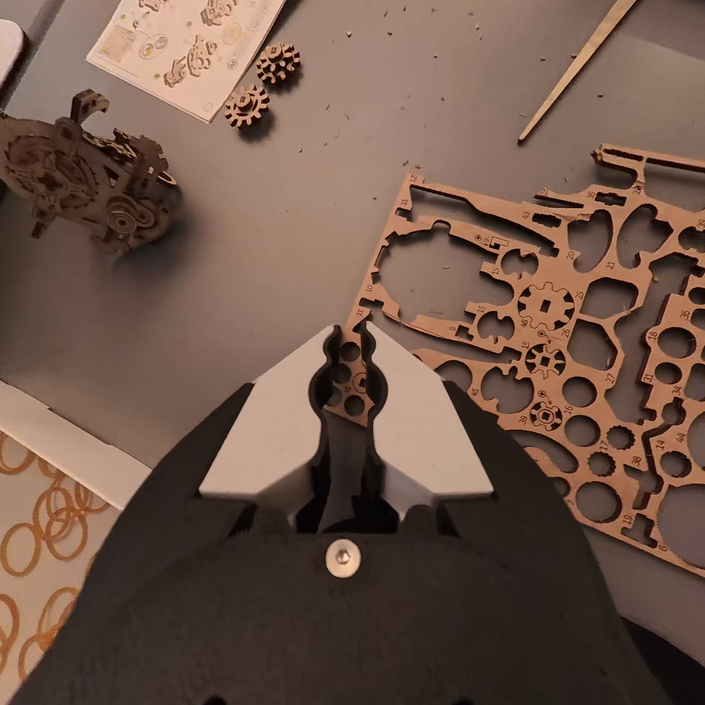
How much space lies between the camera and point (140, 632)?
43 millimetres

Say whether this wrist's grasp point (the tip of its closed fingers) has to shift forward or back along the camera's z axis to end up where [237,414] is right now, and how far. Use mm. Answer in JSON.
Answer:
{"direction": "back", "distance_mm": 69}

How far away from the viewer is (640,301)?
0.422 feet

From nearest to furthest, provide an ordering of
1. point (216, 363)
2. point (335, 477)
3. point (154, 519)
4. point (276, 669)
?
point (276, 669) < point (154, 519) < point (335, 477) < point (216, 363)

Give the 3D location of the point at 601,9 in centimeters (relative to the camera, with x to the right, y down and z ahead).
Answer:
(13.2, -18.2, 15.7)

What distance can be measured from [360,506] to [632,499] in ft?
0.371

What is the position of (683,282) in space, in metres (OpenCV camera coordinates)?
(0.144, -0.030, 0.128)

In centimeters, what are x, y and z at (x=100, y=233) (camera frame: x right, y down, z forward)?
(-15.2, -7.2, 17.9)

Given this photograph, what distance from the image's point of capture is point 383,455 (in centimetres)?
7.2

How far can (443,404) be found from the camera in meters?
0.087

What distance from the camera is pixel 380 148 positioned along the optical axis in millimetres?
170

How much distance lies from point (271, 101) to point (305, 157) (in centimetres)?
5.1

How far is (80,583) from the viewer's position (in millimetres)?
162

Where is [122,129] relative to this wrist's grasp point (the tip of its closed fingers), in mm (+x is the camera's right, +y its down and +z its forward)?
(-164, -146, 59)

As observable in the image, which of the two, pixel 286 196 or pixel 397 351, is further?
pixel 286 196

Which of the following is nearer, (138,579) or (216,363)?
(138,579)

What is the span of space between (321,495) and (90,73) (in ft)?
1.152

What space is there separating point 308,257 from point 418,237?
0.061m

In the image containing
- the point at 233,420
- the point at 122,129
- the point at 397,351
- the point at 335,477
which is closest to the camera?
the point at 233,420

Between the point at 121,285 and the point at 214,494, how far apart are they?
18.9 cm

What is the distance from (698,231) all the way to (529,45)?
0.131 m

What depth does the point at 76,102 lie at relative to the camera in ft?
0.447

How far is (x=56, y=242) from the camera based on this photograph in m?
0.207

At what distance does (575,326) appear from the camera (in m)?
0.135

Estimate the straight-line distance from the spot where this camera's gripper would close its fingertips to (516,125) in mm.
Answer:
137

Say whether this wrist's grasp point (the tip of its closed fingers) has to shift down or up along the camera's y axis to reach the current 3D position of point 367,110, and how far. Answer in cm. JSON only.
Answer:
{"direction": "up", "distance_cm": 12.9}
